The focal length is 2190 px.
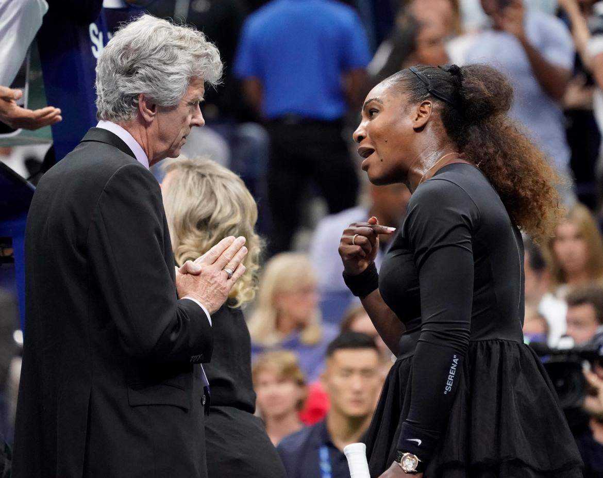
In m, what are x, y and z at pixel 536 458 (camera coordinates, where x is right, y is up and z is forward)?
(0.59, -0.55, 5.53)

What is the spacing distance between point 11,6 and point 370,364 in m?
3.55

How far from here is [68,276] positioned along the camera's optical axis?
5.40 metres

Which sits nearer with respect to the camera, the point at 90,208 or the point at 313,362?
the point at 90,208

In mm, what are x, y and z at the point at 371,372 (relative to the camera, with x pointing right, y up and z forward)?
(317, -599, 9852)

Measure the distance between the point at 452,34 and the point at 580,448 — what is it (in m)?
6.60

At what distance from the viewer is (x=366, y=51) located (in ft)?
52.2

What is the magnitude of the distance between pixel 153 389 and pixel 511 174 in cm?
129

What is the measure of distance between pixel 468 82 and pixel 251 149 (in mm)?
10400

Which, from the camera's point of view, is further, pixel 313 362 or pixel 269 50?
pixel 269 50

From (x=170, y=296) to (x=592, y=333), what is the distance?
5.64 m

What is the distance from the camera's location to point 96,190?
211 inches

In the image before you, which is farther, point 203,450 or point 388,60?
point 388,60

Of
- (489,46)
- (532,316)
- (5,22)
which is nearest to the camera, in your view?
(5,22)

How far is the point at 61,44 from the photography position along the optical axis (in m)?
7.31

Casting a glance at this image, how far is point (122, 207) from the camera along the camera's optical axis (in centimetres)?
534

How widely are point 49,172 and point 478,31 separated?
367 inches

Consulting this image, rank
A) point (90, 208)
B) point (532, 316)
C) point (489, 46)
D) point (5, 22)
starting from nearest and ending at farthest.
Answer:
point (90, 208), point (5, 22), point (532, 316), point (489, 46)

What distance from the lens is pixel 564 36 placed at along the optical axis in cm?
1419

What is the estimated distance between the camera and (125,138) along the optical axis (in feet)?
18.7

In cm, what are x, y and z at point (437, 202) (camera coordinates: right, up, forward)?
(35, 9, 557)

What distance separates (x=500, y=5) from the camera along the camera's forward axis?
13.8 meters

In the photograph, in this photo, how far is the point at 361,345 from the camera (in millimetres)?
9977
